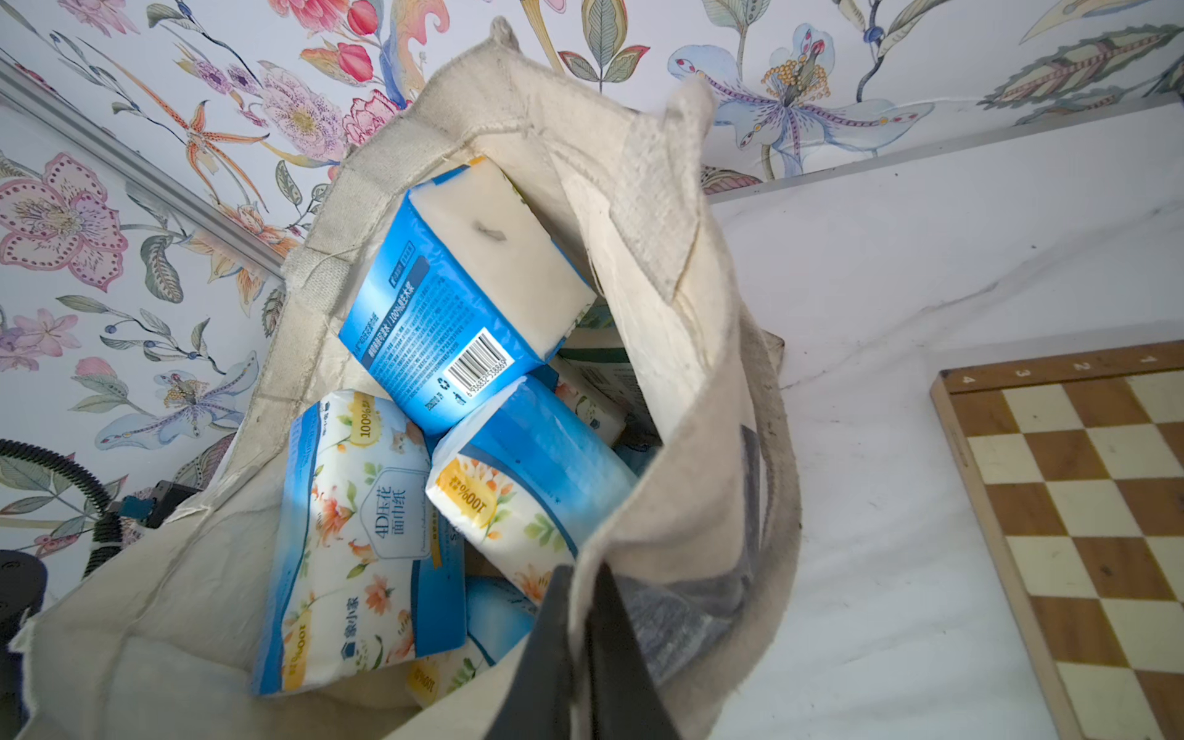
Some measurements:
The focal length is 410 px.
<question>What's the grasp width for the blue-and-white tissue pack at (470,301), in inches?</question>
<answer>approximately 3.3in</answer>
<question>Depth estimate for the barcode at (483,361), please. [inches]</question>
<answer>approximately 7.3in</answer>
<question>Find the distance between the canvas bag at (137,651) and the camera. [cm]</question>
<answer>approximately 16.4cm</answer>
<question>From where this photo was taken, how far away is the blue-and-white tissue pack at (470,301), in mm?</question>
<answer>approximately 178mm</answer>
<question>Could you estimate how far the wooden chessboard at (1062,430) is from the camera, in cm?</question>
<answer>approximately 23.0cm</answer>
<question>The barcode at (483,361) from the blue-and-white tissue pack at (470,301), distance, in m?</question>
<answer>approximately 0.025m</answer>
